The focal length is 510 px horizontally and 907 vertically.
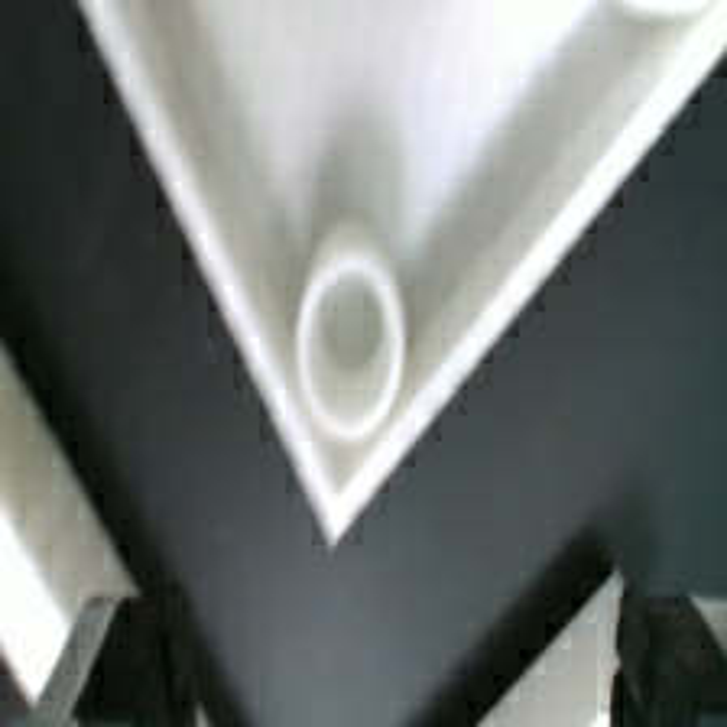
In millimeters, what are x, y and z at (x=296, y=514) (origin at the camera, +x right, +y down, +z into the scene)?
(-27, 33, 191)

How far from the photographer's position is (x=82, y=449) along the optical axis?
18.6 cm

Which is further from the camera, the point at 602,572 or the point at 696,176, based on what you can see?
the point at 602,572

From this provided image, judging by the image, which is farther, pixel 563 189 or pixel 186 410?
pixel 186 410

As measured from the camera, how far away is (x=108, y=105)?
16.7 cm

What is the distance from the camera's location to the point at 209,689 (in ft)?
0.664

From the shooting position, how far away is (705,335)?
0.607ft

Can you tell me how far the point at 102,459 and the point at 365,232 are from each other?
0.350ft

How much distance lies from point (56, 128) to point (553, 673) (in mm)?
204

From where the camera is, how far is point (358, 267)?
0.489 feet

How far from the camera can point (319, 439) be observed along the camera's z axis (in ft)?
0.521

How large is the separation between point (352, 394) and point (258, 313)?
3.3 cm

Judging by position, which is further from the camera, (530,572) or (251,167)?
(530,572)

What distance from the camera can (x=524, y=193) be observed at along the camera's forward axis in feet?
0.564

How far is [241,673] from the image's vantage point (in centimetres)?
20.1

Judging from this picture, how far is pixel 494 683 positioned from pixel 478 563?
0.031 m

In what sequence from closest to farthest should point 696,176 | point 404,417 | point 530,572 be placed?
point 404,417 → point 696,176 → point 530,572

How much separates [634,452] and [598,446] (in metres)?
0.014

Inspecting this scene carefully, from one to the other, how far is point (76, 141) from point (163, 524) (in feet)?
0.264

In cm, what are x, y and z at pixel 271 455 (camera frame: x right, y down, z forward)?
(-3.6, 2.0, 18.8)

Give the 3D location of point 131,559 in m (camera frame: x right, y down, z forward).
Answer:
(-0.089, 0.043, 0.193)

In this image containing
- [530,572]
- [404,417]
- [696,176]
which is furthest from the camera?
[530,572]

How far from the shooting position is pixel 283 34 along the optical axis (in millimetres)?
163
